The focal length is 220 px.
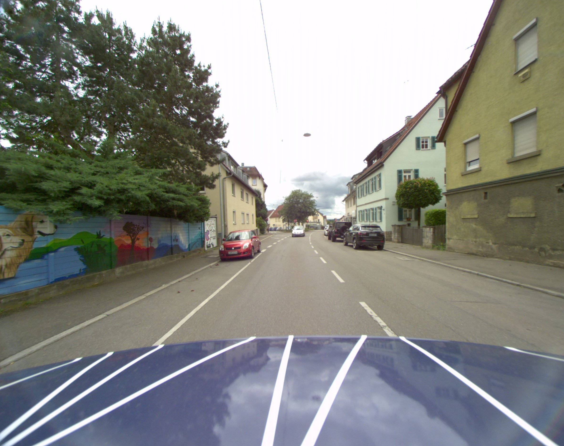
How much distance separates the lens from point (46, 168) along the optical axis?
18.7ft

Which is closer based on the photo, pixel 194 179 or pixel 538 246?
pixel 538 246

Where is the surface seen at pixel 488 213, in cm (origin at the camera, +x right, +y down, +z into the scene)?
(858, -41, 860)

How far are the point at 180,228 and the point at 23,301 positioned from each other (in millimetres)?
7032

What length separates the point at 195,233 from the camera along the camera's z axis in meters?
13.4

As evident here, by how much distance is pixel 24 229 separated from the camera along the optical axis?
16.3 ft

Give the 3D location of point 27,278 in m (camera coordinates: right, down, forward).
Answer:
(-5.58, 1.23, 5.00)

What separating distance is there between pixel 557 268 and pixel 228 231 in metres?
19.1

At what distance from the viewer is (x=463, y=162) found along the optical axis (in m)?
9.83

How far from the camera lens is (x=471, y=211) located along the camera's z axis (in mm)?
9453

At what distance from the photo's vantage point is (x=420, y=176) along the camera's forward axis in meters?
18.1

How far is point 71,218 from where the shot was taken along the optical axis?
19.5 feet

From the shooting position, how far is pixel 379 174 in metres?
20.0

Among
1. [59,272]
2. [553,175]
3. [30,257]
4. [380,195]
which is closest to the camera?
[30,257]

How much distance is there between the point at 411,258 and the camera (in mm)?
10121

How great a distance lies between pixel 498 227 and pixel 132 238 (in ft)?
46.0

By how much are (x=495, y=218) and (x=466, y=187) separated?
2029 mm

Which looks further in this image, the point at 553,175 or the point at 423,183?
the point at 423,183

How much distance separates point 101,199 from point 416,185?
17.5 metres

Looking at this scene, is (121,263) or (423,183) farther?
(423,183)

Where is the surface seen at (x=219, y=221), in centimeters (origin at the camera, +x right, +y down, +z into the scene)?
(-561, -12, 1992)

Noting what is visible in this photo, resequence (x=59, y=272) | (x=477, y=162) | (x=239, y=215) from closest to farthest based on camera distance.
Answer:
(x=59, y=272)
(x=477, y=162)
(x=239, y=215)

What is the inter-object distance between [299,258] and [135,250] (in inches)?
267
